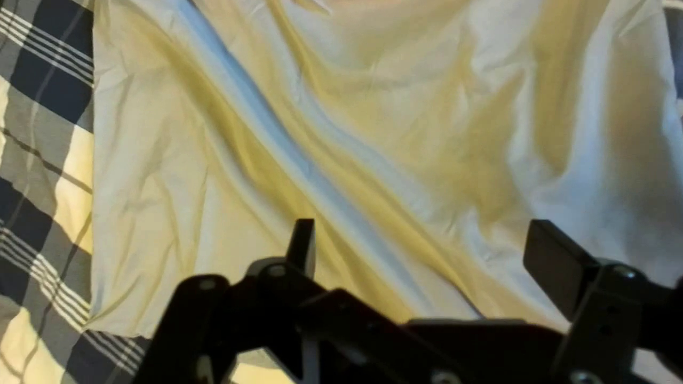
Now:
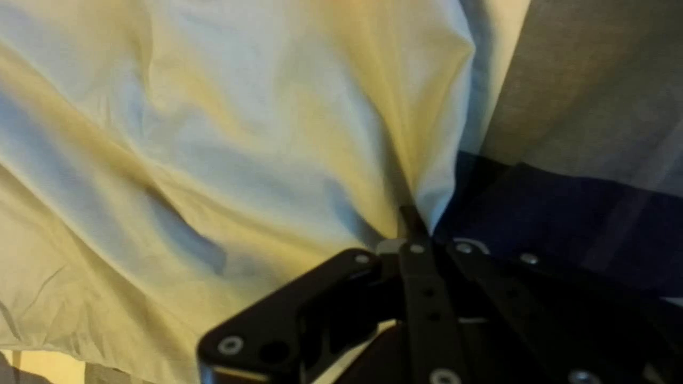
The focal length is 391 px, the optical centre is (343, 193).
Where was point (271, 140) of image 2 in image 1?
hidden
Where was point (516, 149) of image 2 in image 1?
out of view
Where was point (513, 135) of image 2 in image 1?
out of view
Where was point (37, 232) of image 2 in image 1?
hidden
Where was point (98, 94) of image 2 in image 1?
[443, 224]
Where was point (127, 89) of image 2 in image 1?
[470, 228]
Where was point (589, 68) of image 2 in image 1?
out of view
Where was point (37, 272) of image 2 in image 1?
hidden
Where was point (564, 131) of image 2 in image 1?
out of view
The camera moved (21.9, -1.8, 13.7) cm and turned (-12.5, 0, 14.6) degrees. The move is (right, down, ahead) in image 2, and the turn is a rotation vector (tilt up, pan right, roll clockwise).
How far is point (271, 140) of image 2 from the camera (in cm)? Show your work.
In image 1: hidden, so can't triangulate
Depth ~ 18.8 cm
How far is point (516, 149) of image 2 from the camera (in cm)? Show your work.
In image 1: out of view, so can't triangulate
Depth ~ 16.8 cm
